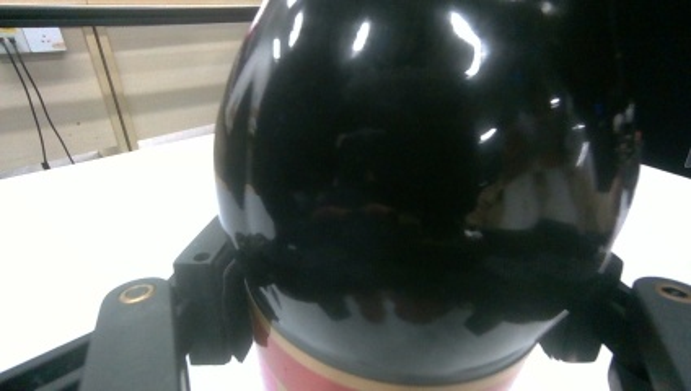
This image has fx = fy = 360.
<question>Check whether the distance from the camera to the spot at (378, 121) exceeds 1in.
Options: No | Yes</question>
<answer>Yes</answer>
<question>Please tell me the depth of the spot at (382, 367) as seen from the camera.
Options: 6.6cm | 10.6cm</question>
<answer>6.6cm</answer>
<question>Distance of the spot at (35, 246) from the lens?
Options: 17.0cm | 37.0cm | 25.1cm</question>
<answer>25.1cm</answer>
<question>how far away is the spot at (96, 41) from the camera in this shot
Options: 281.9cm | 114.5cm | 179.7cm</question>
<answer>114.5cm</answer>
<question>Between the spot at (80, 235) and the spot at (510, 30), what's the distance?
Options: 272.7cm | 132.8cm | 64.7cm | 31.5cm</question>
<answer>31.5cm</answer>
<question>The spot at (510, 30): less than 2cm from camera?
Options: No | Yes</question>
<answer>No</answer>
